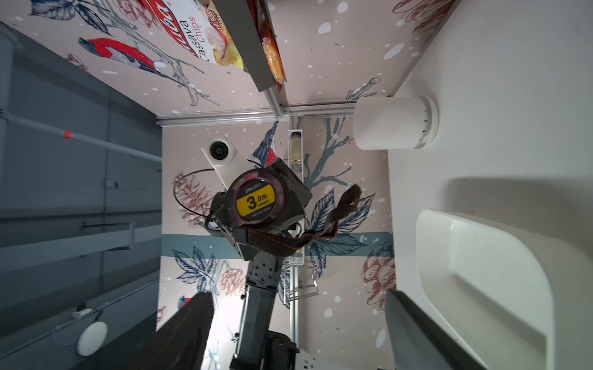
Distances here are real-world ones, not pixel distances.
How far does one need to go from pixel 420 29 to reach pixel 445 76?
155 mm

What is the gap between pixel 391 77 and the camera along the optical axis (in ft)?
2.176

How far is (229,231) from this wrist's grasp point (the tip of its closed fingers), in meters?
0.096

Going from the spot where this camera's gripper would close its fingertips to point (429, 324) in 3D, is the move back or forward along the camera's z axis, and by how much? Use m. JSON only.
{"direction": "back", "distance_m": 0.023}

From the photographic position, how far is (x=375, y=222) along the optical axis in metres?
0.792

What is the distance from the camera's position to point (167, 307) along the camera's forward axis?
2.831ft

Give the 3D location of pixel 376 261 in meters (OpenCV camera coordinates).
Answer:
(0.297, 0.276, 0.782)

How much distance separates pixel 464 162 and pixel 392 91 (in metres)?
0.453

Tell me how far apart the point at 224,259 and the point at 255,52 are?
0.748 m

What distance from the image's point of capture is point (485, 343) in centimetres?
26.4

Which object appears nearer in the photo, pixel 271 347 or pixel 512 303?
pixel 512 303

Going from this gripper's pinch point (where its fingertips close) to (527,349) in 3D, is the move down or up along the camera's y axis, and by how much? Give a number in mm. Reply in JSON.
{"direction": "down", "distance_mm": 133}

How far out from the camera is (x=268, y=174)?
0.586ft

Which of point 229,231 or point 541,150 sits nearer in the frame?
point 229,231

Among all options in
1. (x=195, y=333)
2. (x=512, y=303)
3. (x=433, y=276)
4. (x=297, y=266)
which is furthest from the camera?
(x=297, y=266)

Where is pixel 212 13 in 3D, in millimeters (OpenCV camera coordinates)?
(-131, -242, 318)

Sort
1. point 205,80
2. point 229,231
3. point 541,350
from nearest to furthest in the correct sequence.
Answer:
point 229,231 < point 541,350 < point 205,80

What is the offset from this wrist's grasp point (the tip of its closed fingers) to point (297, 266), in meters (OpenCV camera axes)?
(0.000, 0.241, 0.678)

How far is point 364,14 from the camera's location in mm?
464

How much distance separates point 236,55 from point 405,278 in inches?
27.39

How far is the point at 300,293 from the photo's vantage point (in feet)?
2.623

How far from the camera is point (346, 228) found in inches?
31.61

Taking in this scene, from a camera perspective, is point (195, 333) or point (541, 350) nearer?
point (195, 333)

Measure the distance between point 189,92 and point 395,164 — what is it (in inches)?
28.92

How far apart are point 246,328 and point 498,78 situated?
542 mm

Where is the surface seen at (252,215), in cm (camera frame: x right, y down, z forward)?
(-3.6, 2.5, 16.9)

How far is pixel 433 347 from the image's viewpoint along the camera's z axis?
64 mm
